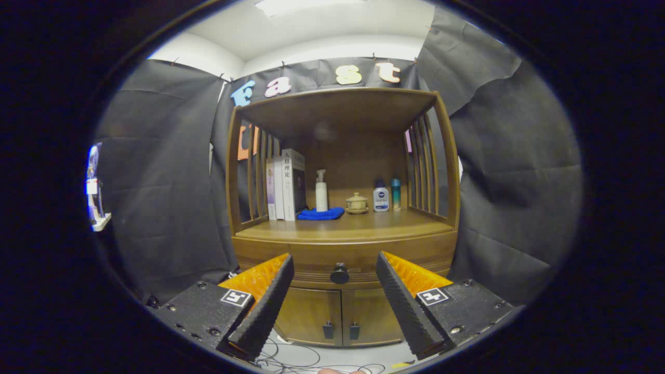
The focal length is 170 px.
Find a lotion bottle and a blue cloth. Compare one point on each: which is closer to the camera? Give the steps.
Lotion bottle: at (322, 188), depth ≈ 63.7 cm
Blue cloth: at (308, 214), depth ≈ 53.7 cm
Compare the depths: 53.7 < 63.7
Closer to the camera: blue cloth
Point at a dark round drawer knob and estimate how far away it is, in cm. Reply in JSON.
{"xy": [340, 274], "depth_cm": 26.9}
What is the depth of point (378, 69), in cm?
93.3
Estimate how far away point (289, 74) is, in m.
1.002
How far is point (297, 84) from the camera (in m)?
1.002
